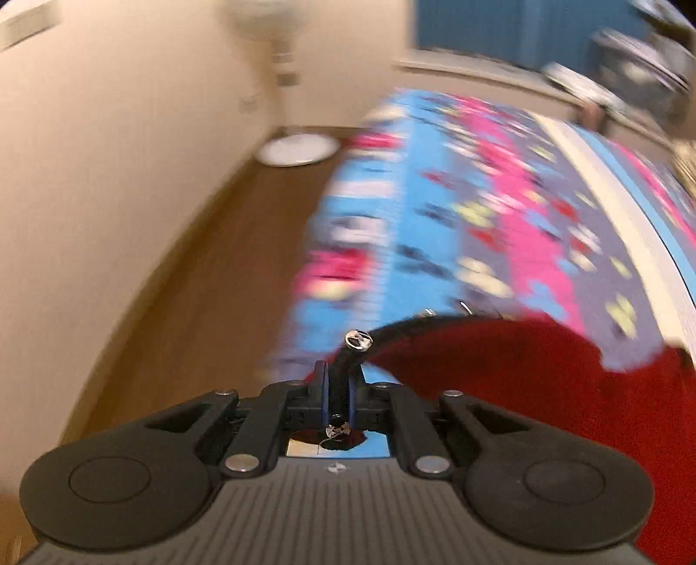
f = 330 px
Q: Between pixel [128, 53] and pixel [266, 159], which is at greater depth?
A: pixel [266, 159]
Q: Which one is deeper in the image, pixel [568, 225] or the brown wooden floor at [209, 278]?
A: brown wooden floor at [209, 278]
Q: Out of pixel [188, 180] and pixel [501, 413], which one is the farther away?
A: pixel [188, 180]
Q: How far is pixel [534, 167] from where the picture was taken? [cm] Digits only.
A: 68.2
